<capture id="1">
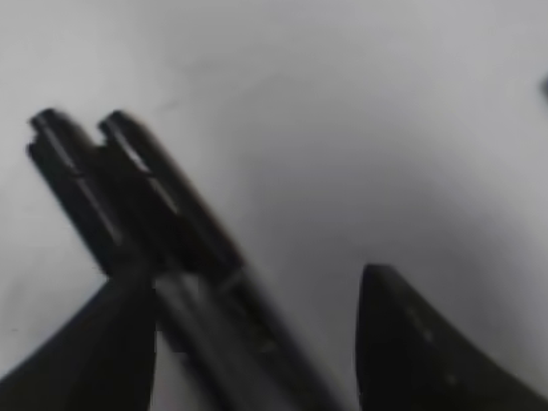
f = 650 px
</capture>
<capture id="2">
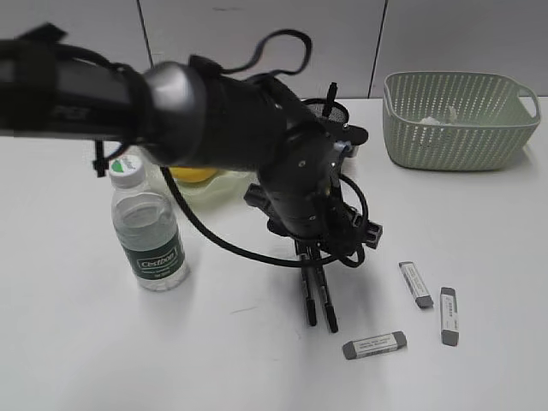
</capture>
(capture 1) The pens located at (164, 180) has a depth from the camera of one hundred sixty-three millimetres.
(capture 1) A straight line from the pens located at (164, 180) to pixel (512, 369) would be one hundred four millimetres long.
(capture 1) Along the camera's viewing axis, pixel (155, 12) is one hundred sixty-eight millimetres out.
